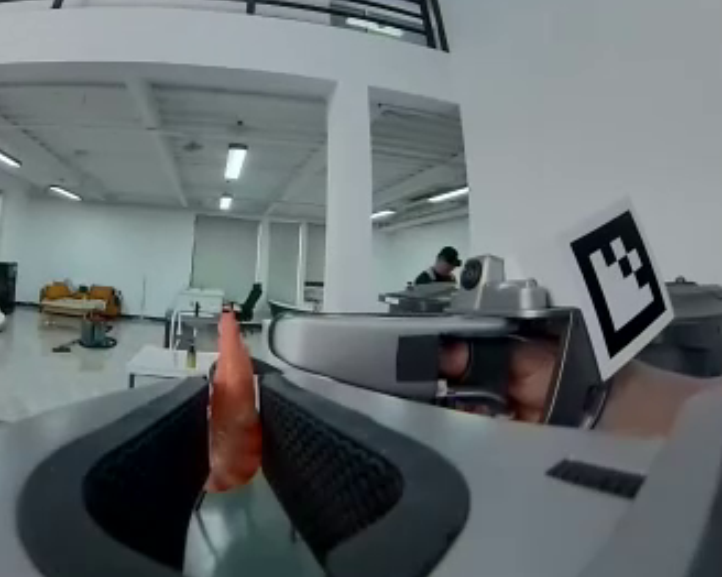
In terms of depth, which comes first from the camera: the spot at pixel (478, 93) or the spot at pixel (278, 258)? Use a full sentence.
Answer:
For the spot at pixel (478, 93) versus the spot at pixel (278, 258), closer to the camera is the spot at pixel (478, 93).
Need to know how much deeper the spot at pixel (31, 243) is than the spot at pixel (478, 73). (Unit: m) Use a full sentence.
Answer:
Compared with the spot at pixel (478, 73), the spot at pixel (31, 243) is farther from the lens by 2.33 metres.
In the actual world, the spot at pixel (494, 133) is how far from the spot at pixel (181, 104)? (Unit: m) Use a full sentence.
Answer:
The segment joining the spot at pixel (494, 133) and the spot at pixel (181, 104) has a length of 2.52 metres.
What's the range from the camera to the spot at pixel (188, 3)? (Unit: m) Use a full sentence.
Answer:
The distance between the lens and the spot at pixel (188, 3) is 1.62 metres.
